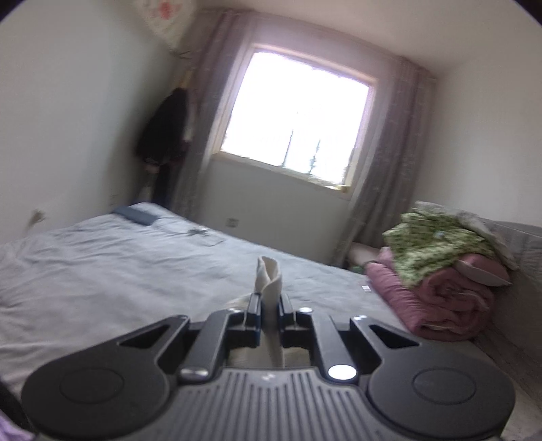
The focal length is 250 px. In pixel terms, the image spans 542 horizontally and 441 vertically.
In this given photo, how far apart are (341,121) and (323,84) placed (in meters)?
0.44

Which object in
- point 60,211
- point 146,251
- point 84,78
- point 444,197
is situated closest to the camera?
point 146,251

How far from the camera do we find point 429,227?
105.7cm

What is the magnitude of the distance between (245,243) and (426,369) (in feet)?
4.56

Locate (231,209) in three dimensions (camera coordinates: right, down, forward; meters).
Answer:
(-0.349, -0.282, 2.430)

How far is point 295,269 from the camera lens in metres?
1.25

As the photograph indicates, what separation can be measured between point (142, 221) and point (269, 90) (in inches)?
76.16

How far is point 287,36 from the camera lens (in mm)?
2024

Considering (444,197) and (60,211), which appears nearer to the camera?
(60,211)

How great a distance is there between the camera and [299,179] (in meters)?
2.37

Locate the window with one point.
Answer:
[294,115]

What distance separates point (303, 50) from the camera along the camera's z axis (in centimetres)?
206.4

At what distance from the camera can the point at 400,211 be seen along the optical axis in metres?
2.28

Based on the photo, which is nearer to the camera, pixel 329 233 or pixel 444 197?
pixel 444 197

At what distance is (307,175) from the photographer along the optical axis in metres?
2.48

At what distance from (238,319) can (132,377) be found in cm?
5.4

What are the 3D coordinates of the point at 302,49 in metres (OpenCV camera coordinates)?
(0.358, -1.943, 2.062)

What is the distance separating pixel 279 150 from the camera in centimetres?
245.2
